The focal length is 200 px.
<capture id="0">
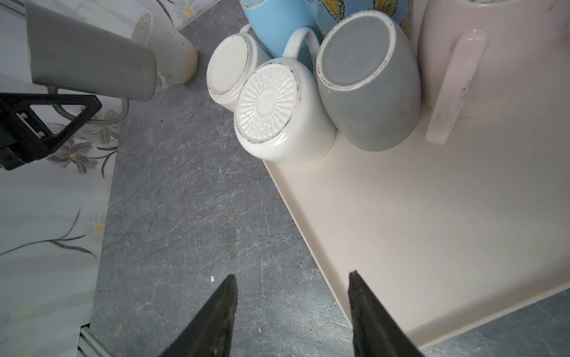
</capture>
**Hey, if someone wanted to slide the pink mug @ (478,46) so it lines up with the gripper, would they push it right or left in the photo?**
left

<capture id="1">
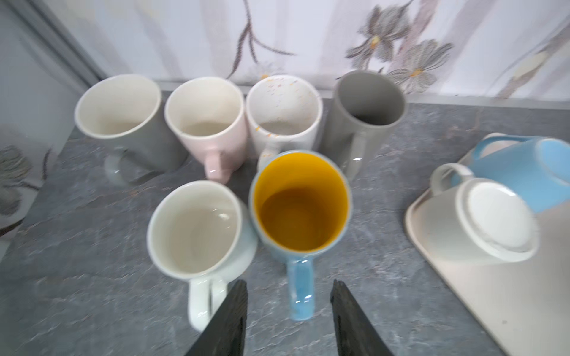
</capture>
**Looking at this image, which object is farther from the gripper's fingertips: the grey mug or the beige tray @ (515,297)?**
beige tray

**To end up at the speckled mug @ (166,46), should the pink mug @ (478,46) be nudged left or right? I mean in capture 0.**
left

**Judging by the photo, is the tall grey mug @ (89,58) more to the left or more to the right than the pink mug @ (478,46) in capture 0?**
left

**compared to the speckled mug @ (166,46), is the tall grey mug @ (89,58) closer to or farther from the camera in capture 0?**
closer

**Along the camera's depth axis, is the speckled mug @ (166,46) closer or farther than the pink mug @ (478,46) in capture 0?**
farther

